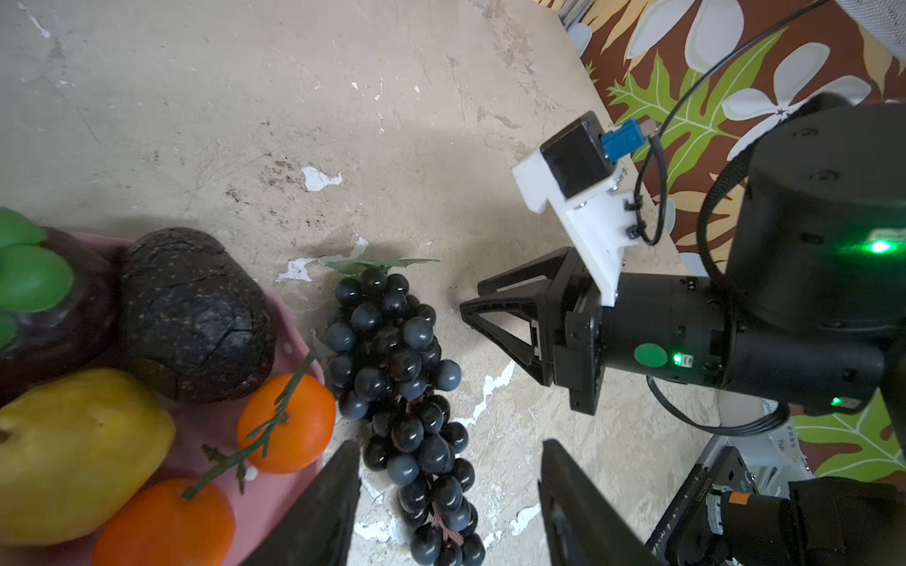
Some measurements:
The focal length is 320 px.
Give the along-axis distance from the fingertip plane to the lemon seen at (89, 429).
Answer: 1.4 centimeters.
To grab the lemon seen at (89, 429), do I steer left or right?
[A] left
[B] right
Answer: A
